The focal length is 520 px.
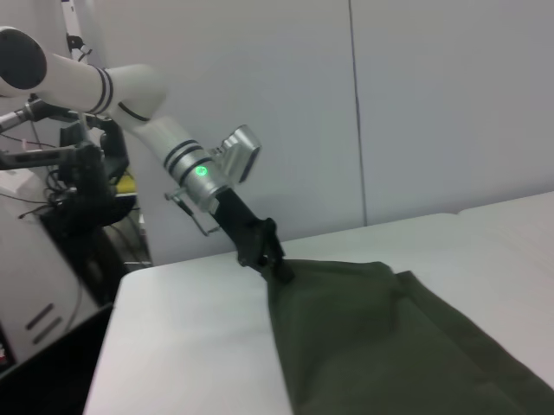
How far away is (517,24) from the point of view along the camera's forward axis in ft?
2.850

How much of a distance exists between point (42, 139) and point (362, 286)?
1764 millimetres

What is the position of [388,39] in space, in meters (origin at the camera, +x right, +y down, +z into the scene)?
(0.171, -0.274, 0.849)

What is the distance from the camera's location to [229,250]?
0.958 m

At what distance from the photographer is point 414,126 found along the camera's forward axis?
0.911m

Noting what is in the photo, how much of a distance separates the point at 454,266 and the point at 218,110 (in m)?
0.439

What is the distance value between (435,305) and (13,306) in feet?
5.720

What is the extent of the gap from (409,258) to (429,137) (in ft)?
0.813

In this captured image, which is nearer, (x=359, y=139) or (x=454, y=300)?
(x=454, y=300)

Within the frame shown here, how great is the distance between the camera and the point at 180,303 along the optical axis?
2.534ft

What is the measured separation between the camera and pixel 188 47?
817mm

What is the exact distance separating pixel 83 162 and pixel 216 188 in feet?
3.583

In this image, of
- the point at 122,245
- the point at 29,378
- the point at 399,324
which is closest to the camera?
the point at 399,324

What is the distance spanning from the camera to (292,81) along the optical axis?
0.855 m

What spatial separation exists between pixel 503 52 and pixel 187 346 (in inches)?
27.18

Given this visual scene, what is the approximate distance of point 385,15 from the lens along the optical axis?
0.835 metres

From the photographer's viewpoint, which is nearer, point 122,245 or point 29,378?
point 29,378

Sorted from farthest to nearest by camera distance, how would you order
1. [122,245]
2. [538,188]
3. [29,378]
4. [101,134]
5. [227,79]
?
1. [122,245]
2. [101,134]
3. [538,188]
4. [227,79]
5. [29,378]

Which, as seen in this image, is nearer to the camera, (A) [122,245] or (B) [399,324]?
(B) [399,324]

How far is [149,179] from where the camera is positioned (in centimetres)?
89.5

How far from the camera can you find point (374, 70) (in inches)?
34.05

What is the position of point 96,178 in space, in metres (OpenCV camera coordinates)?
(-0.584, -0.097, 1.662)

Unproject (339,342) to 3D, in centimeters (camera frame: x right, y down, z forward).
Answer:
(6.5, 15.0, 59.0)
